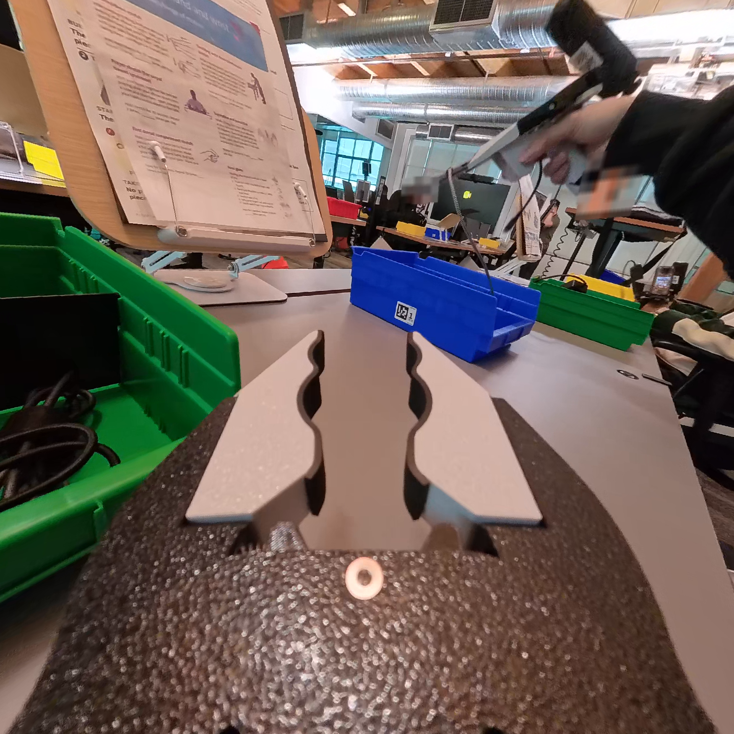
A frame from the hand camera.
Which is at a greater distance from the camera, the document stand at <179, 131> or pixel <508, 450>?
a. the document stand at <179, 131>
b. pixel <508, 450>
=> a.
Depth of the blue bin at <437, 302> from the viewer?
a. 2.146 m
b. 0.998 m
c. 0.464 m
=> c.
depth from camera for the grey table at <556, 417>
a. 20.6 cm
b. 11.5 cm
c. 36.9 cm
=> c.
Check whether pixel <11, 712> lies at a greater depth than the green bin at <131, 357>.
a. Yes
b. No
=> b.
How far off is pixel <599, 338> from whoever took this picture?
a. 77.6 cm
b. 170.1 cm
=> a.
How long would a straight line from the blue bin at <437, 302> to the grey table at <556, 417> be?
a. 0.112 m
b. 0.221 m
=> b.
